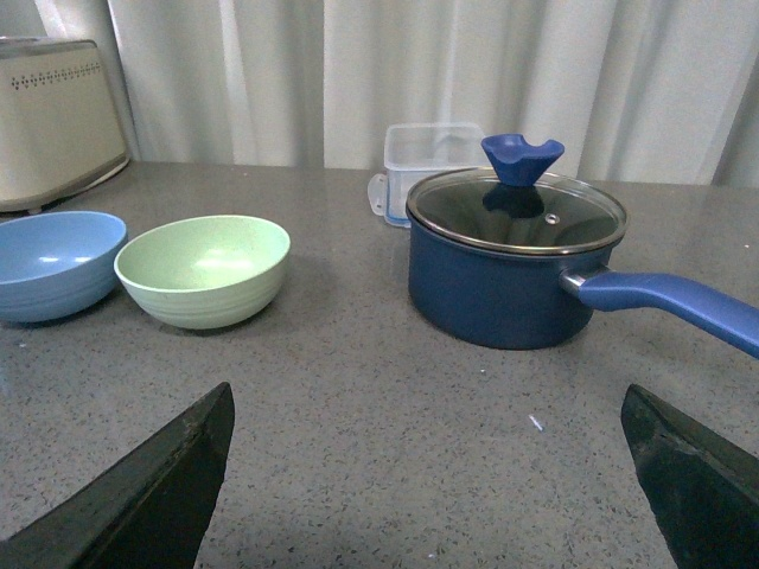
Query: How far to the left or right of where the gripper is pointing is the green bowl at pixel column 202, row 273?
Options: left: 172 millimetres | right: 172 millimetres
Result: left: 172 millimetres
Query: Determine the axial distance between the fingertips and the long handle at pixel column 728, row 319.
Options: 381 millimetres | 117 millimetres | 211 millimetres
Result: 117 millimetres
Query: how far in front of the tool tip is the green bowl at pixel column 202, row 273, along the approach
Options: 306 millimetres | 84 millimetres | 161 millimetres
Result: 306 millimetres
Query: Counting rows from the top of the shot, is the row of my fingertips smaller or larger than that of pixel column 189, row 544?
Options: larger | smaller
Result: smaller
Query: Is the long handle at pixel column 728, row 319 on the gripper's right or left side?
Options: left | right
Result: right
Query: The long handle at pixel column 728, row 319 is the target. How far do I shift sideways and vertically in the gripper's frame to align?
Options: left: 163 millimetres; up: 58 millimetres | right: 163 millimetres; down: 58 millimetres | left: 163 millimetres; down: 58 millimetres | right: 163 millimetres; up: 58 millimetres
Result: right: 163 millimetres; down: 58 millimetres
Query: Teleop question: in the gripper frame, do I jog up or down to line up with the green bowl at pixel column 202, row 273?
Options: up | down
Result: down
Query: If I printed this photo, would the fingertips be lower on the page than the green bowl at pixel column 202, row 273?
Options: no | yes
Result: yes
